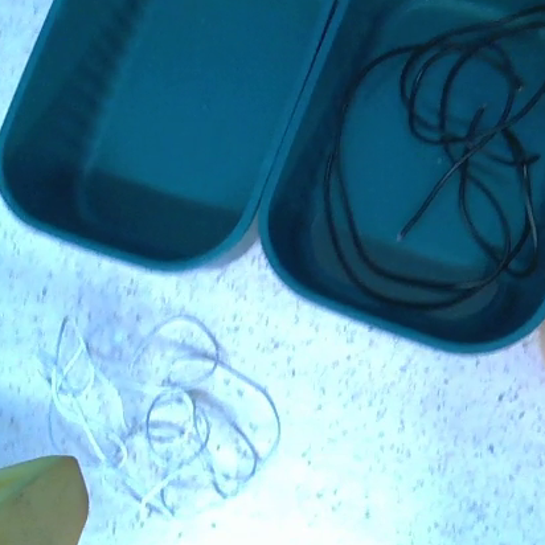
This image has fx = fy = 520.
If this photo were printed across a two-page spread, which page would the teal plastic bin at (148, 118) be on, right or left?
=> Left
Which thirds line could the teal plastic bin at (148, 118) reach without crossing the centre of the frame: left or right?
=> Left
